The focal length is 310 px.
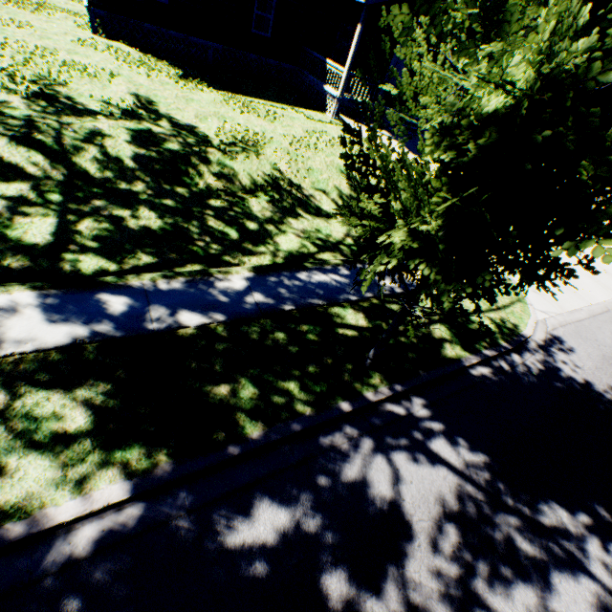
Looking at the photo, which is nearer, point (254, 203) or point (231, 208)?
point (231, 208)

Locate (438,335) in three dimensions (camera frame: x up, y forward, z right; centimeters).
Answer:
(-62, 654, 283)

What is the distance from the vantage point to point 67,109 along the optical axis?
7.86 m

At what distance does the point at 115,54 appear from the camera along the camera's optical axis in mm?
11836

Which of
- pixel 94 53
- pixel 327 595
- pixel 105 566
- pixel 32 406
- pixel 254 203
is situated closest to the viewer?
pixel 105 566

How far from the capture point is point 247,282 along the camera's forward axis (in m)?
6.01

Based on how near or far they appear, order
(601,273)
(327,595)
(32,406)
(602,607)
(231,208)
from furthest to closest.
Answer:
(601,273)
(231,208)
(602,607)
(32,406)
(327,595)

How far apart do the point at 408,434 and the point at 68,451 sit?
4.45 m

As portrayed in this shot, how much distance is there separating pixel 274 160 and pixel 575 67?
27.8 ft

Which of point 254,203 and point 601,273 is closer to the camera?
point 254,203

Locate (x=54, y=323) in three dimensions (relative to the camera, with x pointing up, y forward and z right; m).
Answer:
(-0.25, 4.29, -3.53)

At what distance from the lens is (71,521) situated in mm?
2984

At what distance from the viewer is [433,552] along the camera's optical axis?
12.2 ft

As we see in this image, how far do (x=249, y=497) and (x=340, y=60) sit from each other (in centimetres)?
2290

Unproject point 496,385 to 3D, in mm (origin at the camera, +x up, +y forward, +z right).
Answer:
(-1596, 6117, 3814)

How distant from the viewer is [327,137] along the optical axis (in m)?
12.2

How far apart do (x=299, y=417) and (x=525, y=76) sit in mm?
4161

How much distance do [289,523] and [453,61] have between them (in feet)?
16.0

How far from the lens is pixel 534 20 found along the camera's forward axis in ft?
7.73

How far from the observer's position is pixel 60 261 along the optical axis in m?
5.19

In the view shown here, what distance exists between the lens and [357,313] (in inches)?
248

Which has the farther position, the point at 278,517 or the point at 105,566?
the point at 278,517

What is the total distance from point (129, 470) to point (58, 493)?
2.02 ft
